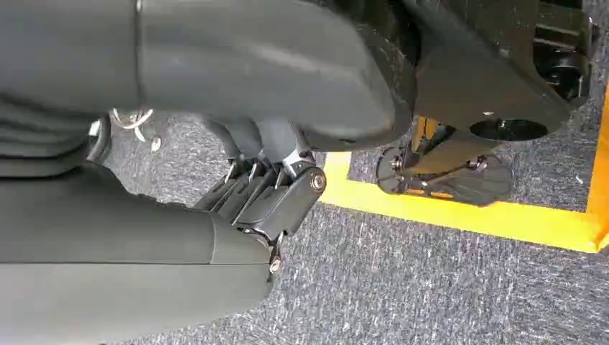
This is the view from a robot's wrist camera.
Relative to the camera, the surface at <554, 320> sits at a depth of 0.379 m.
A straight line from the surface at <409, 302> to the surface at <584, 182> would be 0.276 m long.
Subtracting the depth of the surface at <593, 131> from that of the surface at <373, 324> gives 0.096 m.
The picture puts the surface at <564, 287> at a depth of 0.379 m.
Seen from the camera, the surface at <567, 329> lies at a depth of 0.368 m.
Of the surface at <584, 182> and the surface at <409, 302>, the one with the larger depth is the surface at <409, 302>.
